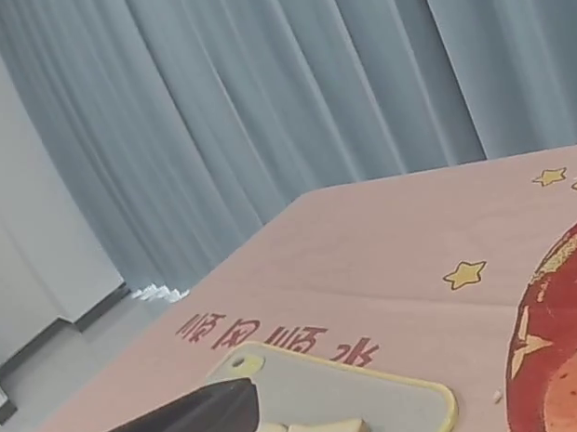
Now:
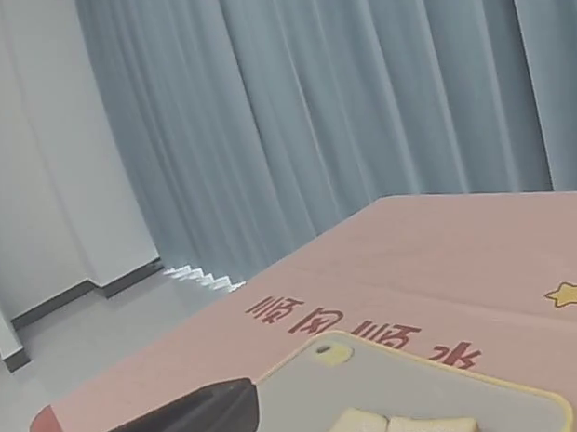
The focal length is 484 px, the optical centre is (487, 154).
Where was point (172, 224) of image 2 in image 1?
[130, 247]
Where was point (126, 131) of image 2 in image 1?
[67, 161]
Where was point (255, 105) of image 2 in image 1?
[185, 114]
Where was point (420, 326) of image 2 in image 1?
[326, 326]
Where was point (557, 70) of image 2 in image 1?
[470, 35]
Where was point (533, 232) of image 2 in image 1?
[438, 211]
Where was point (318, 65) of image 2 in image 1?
[239, 64]
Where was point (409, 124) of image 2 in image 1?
[337, 109]
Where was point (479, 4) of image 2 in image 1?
out of view
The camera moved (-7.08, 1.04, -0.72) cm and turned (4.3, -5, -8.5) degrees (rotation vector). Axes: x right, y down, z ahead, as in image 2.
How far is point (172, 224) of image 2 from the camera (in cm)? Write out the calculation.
Same point in image 1: (130, 247)
Lens distortion: too large to triangulate
Estimated depth ~ 261.2 cm
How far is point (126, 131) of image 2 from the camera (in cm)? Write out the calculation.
Same point in image 1: (67, 161)
Lens distortion: too large to triangulate
Estimated depth ~ 255.9 cm
